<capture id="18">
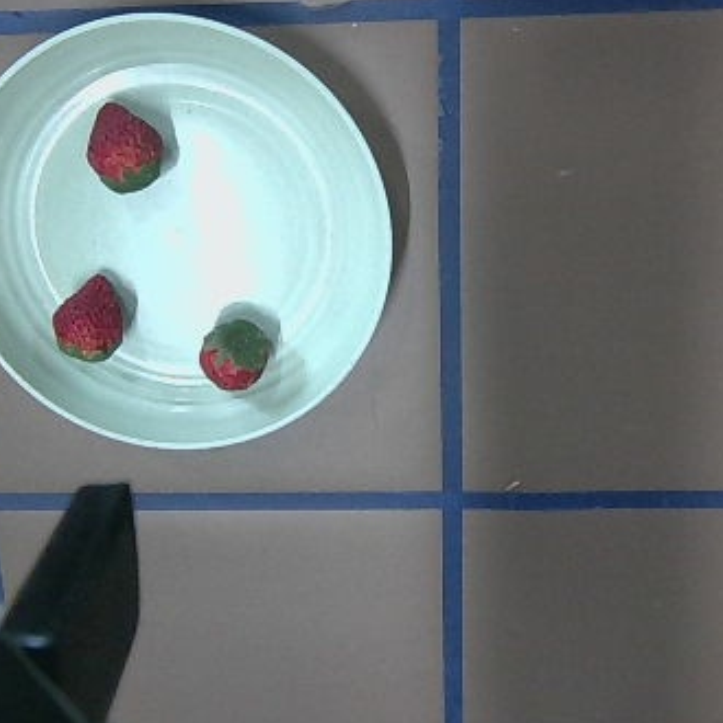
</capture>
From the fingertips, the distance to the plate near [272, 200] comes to 12.3in.
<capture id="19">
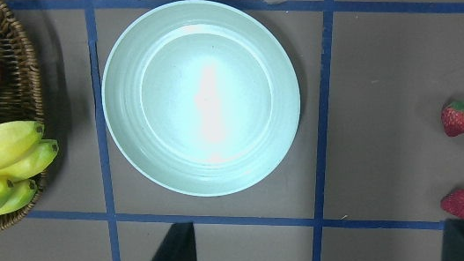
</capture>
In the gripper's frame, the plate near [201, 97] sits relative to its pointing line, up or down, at 0.6in up.
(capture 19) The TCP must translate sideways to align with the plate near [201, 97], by 4.3in left.
